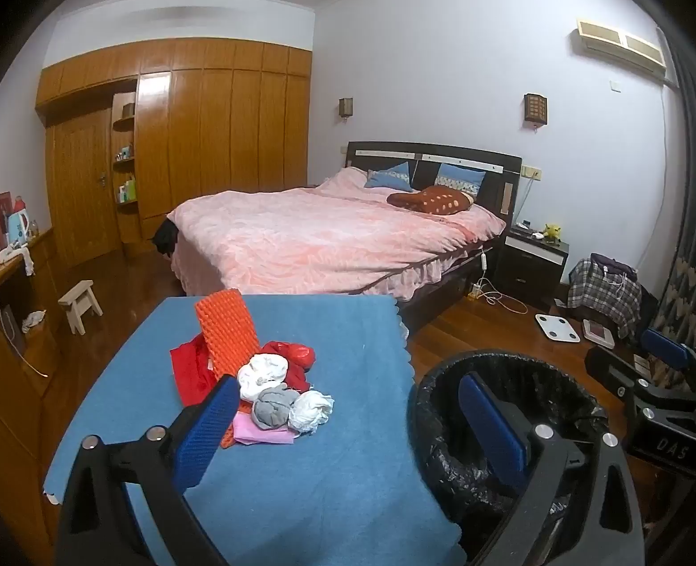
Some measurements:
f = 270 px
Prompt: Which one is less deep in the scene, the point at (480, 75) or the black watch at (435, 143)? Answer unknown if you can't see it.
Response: unknown

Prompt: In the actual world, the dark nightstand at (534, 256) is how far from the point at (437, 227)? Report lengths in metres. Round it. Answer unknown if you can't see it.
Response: about 0.7 meters

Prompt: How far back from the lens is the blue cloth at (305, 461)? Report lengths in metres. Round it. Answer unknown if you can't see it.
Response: about 0.3 meters

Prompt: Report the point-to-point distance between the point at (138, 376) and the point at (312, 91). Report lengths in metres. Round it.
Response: about 3.2 meters

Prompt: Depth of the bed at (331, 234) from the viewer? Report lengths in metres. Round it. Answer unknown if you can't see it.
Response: about 1.0 meters

